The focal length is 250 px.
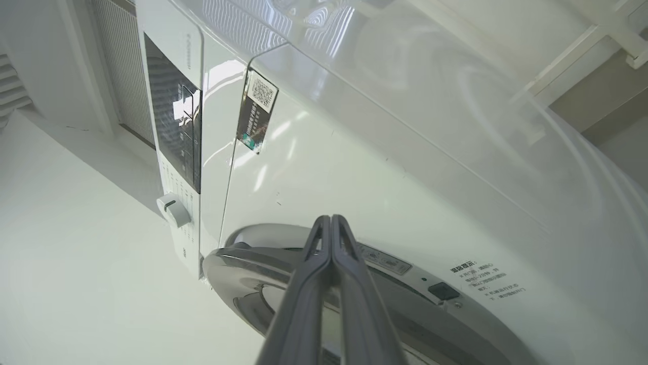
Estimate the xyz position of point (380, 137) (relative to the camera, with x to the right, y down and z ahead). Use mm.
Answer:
(42, -33, 187)

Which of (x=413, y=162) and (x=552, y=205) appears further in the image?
(x=552, y=205)

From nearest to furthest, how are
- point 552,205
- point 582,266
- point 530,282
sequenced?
point 530,282
point 582,266
point 552,205

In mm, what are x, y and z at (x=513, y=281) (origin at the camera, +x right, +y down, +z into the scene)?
(132, 70, 172)

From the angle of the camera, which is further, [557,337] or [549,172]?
[549,172]

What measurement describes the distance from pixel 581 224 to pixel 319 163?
0.26m

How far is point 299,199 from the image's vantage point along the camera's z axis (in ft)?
0.79

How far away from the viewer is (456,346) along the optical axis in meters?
0.18

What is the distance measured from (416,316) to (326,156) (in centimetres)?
13.6

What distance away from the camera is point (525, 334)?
197mm

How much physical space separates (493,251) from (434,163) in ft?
0.24

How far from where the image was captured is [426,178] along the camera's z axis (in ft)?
0.58

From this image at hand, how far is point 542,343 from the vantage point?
0.635ft

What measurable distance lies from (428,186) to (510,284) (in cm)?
9.0

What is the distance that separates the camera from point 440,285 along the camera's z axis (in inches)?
8.21

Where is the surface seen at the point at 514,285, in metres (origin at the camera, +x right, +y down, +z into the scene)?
(0.133, 0.073, 0.173)

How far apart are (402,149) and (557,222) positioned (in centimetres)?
15.9

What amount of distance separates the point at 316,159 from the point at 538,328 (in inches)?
8.44

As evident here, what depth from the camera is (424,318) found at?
0.18 metres

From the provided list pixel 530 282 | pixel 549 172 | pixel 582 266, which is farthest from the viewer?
pixel 549 172

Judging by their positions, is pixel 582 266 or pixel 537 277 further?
pixel 582 266

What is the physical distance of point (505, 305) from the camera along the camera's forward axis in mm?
187

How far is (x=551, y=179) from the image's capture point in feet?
0.84
